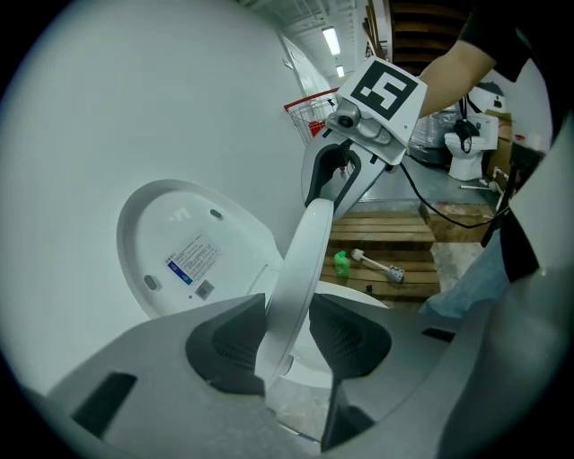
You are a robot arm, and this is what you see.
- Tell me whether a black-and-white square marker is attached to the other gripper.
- Yes, it is.
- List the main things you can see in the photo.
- There are a toilet seat and lid, two grippers, a green bottle, a white brush, wooden slats, a red-and-white basket and another toilet in the background.
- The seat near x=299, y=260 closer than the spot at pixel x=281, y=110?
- yes
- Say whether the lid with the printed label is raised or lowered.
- The lid is raised.
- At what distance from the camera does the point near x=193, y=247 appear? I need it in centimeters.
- around 34.2cm
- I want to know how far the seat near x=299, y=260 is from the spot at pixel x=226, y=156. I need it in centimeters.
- around 57.9cm
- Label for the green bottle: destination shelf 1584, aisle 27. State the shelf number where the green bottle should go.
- Shelf 1584
